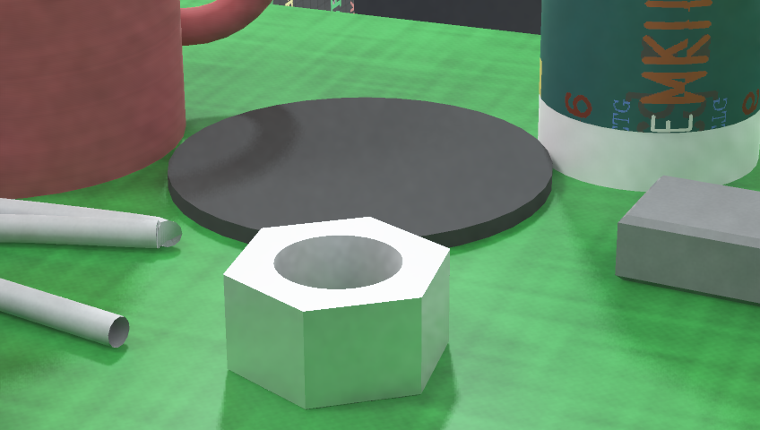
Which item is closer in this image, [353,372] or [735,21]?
[353,372]

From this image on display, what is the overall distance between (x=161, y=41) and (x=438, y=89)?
0.292 feet

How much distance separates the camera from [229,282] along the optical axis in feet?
1.12

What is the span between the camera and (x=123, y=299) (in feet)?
1.24

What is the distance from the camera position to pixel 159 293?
381mm

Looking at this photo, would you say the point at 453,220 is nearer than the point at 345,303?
No

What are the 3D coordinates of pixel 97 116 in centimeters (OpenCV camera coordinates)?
(-6.7, -2.3, 43.0)

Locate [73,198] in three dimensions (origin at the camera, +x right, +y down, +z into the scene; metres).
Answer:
(-0.072, -0.004, 0.429)

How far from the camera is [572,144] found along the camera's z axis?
0.44 m

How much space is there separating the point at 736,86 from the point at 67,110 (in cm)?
15.7

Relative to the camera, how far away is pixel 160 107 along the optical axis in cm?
44.8

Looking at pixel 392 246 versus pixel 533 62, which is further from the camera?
pixel 533 62

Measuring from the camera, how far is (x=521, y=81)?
1.655 ft

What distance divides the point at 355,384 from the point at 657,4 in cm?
12.9

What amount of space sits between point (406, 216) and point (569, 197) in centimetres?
4.4

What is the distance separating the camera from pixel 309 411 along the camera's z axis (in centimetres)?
33.5

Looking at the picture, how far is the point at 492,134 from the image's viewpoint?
455 mm
